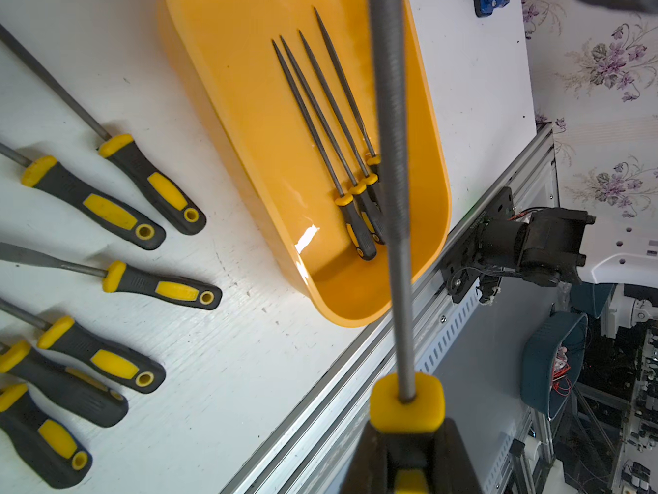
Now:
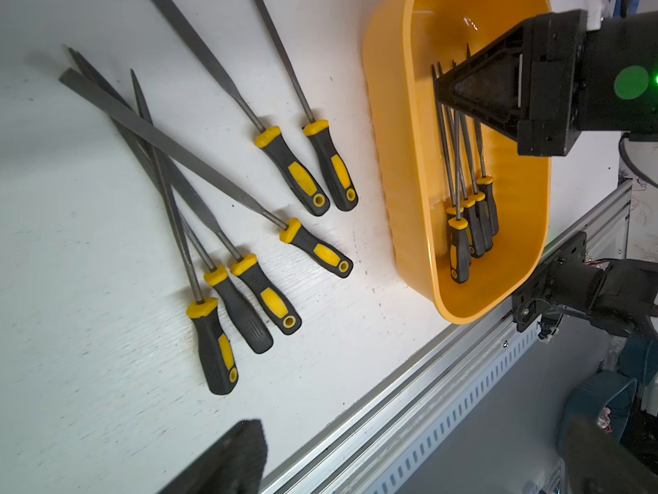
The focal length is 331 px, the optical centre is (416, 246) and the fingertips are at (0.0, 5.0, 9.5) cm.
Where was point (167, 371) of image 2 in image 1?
out of view
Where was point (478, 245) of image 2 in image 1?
[381, 231]
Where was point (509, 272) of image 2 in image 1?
[417, 253]
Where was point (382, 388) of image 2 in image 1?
[303, 408]
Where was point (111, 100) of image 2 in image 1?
out of view
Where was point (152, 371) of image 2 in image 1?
out of view
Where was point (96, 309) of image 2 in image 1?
out of view
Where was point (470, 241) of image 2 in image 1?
[371, 229]
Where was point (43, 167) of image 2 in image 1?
out of view
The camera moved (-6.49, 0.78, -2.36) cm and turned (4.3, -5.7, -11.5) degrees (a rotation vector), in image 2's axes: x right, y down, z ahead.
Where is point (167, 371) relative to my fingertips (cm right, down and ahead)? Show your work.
Same point in image 1: out of view, so can't triangulate
Depth ≈ 20.0 cm
Right of the camera ≈ -15.1 cm
Down from the camera ≈ 7.1 cm
Offset = (right, down, depth) - fingertips = (-15.1, 7.1, 20.0) - (0.0, 5.0, 9.5) = (-15.1, 2.1, 10.5) cm
Between the fingers? no
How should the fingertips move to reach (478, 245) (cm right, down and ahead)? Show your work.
Same point in image 1: (381, 231)
Lens distortion: small
Corrected for the turn = (381, 231) rotated by (-4.3, 5.7, 11.5) degrees = (415, 252)
Shift in x = 415 - 478 = -63 px
Pixels from centre = 415 - 416 = -1 px
Depth = (focal length × move right - pixels from centre × move ahead) / shift = (331 × (-6.49) - (-1) × (-2.36)) / (-63) = (-2148.19 - 2.36) / (-63) = -2150.55 / (-63) = 34.1 cm
Right of the camera = (x - centre x) × depth / focal length = (478 - 416) × 34.1 / 331 = 6.4 cm
Down from the camera = (y - centre y) × depth / focal length = (245 - 246) × 34.1 / 331 = -0.1 cm
Offset = (right, down, depth) - fingertips = (6.4, -0.1, 34.1) - (0.0, 5.0, 9.5) = (6.4, -5.1, 24.6) cm
Between the fingers? no
